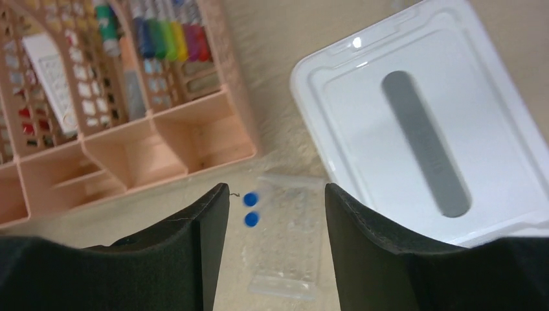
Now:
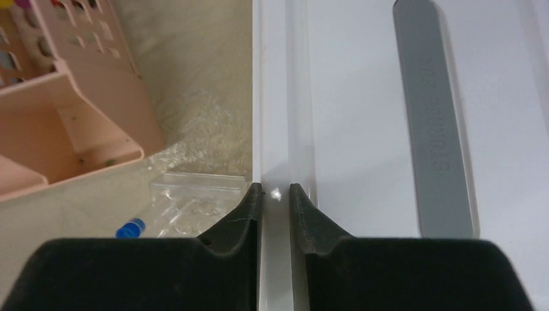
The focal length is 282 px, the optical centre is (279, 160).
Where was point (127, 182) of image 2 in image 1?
[232, 181]
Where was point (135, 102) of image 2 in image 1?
[250, 119]
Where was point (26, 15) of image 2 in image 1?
[183, 68]
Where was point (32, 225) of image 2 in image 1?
[161, 212]
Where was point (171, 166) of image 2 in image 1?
[267, 168]
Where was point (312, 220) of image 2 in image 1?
on the gripper
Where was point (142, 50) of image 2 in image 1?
[253, 87]
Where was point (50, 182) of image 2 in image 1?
[189, 172]
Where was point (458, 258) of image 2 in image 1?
on the gripper
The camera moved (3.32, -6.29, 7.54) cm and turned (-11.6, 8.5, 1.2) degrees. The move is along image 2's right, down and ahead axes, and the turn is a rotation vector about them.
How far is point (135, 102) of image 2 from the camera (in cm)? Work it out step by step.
Match in image 1: (250, 119)
Lens distortion: small
Without the rotation = (250, 119) rotated by (11.6, -8.5, -1.2) degrees = (202, 57)
Parallax in x = 202 - 135 = 67 px
Pixels from centre = 202 - 279 = -77 px
Depth = (focal length * move right - pixels from centre * move ahead) / parallax = (282 * 3.32 - (-77) * 7.54) / 67 = (936.24 - (-580.58)) / 67 = 1516.82 / 67 = 22.6 cm
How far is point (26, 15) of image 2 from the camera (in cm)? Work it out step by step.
Match in image 1: (183, 68)
Lens distortion: small
Without the rotation = (183, 68) rotated by (11.6, -8.5, -1.2) degrees = (118, -7)
Parallax in x = 118 - 26 = 92 px
Pixels from centre = 118 - 279 = -161 px
Depth = (focal length * move right - pixels from centre * move ahead) / parallax = (282 * 3.32 - (-161) * 7.54) / 92 = (936.24 - (-1213.94)) / 92 = 2150.18 / 92 = 23.4 cm
